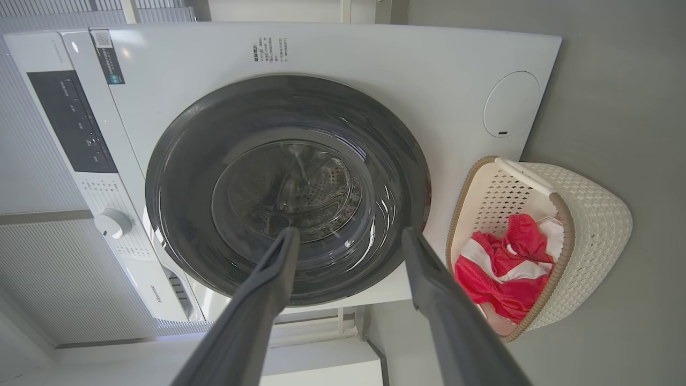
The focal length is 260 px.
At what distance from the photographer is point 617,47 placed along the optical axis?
0.324 m

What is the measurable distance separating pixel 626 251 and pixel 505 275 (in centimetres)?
15.4

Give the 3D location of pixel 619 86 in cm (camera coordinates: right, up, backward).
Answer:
(37.6, 14.1, -32.7)

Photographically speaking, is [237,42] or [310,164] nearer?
[237,42]

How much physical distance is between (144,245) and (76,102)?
25.3cm

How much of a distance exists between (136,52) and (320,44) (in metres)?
0.230

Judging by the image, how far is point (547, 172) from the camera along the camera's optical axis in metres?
0.370

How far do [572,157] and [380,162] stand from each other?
30.6 centimetres

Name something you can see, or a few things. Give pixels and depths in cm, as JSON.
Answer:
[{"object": "door", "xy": [177, 176], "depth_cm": 36.5}]

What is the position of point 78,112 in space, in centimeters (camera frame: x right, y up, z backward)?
(-35.8, 10.8, -34.2)

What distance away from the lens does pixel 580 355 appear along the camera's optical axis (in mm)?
390

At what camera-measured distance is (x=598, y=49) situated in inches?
13.69

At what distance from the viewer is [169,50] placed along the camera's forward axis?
0.318 metres

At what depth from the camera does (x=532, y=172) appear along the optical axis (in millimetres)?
350

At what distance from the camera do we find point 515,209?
48.7 centimetres

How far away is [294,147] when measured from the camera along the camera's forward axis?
0.436m

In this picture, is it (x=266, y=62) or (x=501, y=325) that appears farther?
(x=501, y=325)
